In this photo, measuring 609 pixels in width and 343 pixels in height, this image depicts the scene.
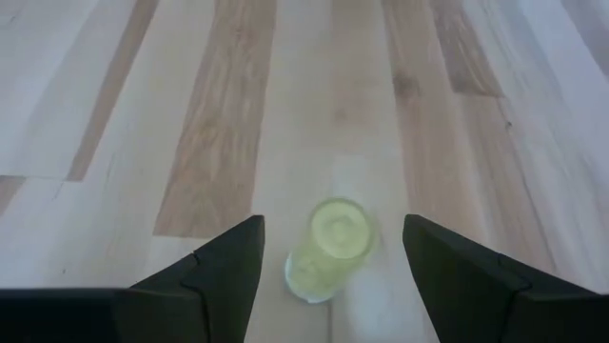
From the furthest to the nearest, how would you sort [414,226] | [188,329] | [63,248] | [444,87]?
[444,87], [63,248], [414,226], [188,329]

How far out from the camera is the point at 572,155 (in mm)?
201

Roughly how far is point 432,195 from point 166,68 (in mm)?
187

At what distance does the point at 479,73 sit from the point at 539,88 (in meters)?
0.046

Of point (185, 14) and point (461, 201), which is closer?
point (461, 201)

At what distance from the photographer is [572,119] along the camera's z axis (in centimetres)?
21.6

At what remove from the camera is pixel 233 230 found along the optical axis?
0.299 ft

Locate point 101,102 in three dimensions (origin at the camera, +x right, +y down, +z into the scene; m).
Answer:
(-0.124, -0.043, 0.187)

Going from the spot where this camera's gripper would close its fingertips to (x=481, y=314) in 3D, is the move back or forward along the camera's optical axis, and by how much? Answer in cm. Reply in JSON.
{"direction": "back", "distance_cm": 4.3}

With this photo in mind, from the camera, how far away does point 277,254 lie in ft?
0.504

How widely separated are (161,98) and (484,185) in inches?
8.05

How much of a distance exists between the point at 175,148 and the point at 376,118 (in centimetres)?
12.4

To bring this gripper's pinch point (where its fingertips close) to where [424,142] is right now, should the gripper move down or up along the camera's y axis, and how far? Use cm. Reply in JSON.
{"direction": "up", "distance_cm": 3.8}

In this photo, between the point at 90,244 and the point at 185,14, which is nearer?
the point at 90,244

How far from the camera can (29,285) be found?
5.40 inches

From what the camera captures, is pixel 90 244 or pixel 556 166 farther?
pixel 556 166

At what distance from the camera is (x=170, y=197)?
0.534 feet

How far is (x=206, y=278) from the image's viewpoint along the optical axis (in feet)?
0.204

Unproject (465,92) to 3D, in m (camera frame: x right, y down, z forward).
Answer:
(0.114, -0.057, 0.219)

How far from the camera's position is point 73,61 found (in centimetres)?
20.0

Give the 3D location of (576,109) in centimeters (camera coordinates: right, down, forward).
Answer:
(19.6, -4.6, 22.1)

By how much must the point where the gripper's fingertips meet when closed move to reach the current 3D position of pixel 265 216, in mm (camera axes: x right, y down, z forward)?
(-32, 4, 54)

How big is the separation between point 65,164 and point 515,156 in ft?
0.872

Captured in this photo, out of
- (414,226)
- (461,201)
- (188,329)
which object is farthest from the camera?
(461,201)

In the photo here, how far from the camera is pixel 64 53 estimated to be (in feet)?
0.663

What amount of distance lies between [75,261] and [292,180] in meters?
0.111

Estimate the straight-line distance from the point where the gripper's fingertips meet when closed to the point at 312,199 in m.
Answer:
0.061
